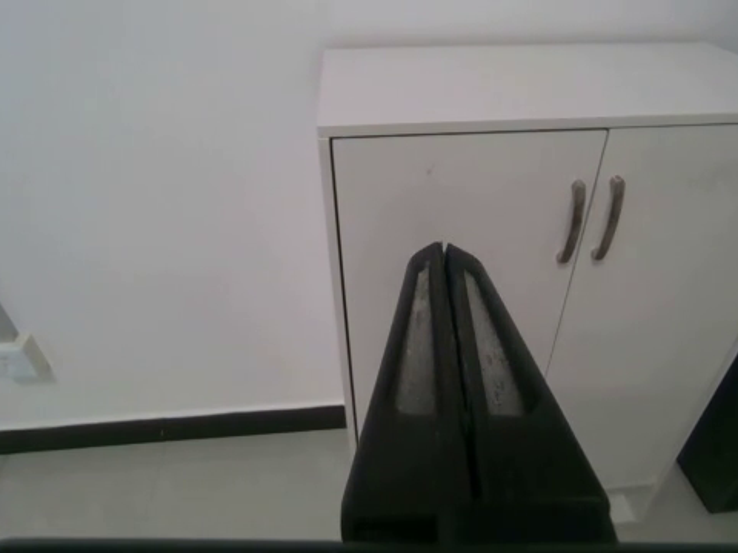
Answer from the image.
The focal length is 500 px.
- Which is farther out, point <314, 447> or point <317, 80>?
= point <314, 447>
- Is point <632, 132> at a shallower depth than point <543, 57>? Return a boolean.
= True
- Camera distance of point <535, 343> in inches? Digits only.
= 22.2
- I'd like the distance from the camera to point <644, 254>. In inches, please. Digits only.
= 19.7
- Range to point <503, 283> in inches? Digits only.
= 19.9
